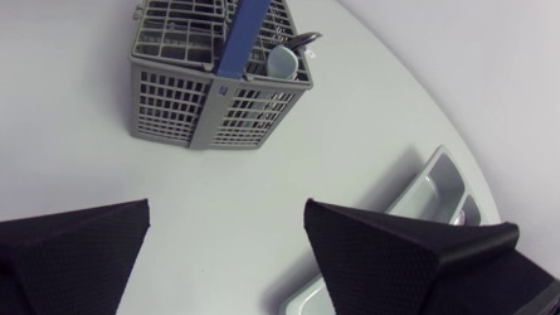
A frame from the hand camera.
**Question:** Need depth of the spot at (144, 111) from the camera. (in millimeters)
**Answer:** The spot at (144, 111) sits about 225 millimeters away.

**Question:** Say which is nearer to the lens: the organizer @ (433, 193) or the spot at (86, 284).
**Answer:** The spot at (86, 284) is closer to the camera.

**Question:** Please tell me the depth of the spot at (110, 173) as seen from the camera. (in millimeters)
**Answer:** Its depth is about 240 millimeters.

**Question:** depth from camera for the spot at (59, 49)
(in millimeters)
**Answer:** Depth: 265 millimeters.

